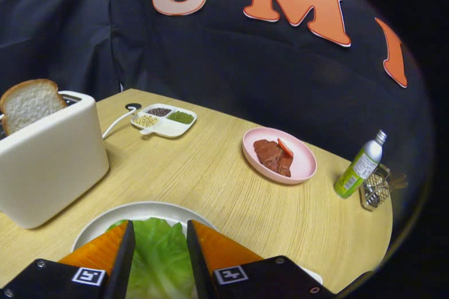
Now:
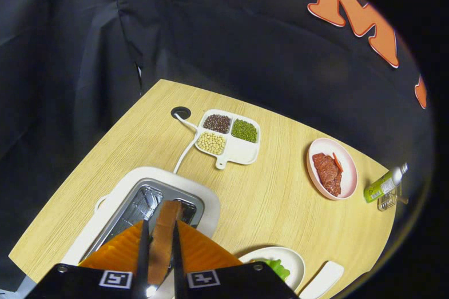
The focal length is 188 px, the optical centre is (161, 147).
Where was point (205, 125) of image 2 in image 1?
[147, 112]
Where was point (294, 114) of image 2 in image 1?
[249, 119]
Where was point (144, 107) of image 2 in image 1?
[107, 102]
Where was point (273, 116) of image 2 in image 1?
[218, 114]
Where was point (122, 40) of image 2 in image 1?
[111, 58]
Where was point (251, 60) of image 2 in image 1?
[206, 72]
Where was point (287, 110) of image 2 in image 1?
[241, 115]
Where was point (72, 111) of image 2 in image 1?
hidden
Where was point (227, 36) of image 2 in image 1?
[188, 52]
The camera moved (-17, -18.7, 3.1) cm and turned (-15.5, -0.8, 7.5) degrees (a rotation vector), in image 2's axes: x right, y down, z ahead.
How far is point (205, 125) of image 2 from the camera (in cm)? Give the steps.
Match in image 1: (147, 112)
Lens distortion: too large to triangulate
Depth ≈ 45.9 cm
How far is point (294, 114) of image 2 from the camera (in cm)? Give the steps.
Match in image 1: (249, 119)
Lens distortion: too large to triangulate
Depth ≈ 53.2 cm
